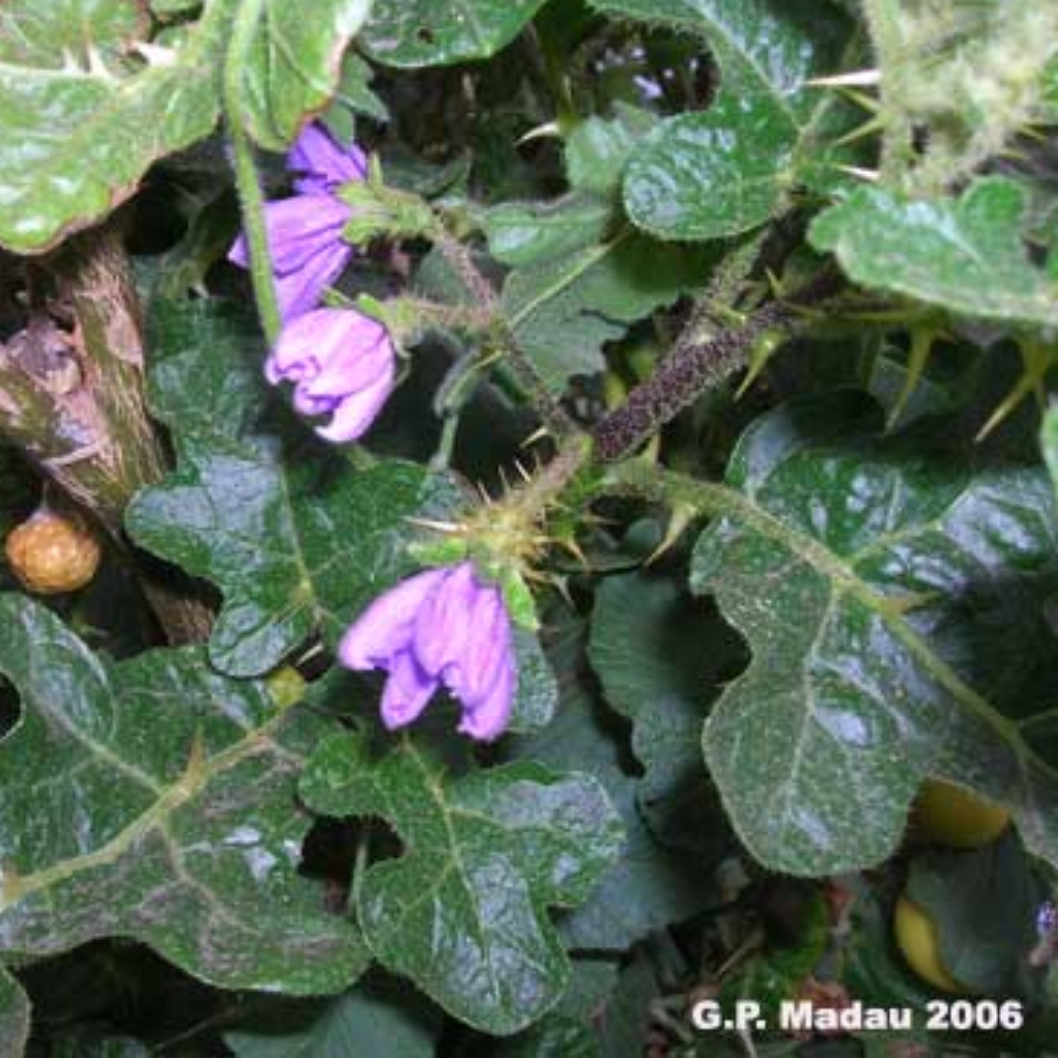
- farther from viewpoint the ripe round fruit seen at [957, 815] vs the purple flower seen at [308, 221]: The ripe round fruit
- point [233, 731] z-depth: 55 cm
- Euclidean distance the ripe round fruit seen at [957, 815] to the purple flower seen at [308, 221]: 24 cm
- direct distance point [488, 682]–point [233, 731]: 10 cm
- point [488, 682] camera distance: 47 cm
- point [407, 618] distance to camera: 47 cm
